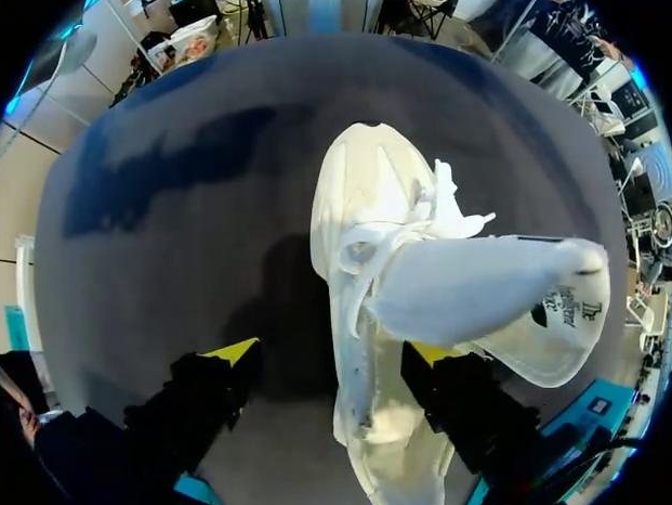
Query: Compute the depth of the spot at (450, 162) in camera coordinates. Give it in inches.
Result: approximately 7.9 in
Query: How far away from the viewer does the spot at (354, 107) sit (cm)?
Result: approximately 20.5 cm
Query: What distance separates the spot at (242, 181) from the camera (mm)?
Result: approximately 195 mm
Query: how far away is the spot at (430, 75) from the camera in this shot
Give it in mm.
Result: approximately 215 mm
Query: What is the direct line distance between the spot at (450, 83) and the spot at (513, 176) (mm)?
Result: approximately 146 mm
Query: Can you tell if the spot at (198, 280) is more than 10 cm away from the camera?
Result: yep
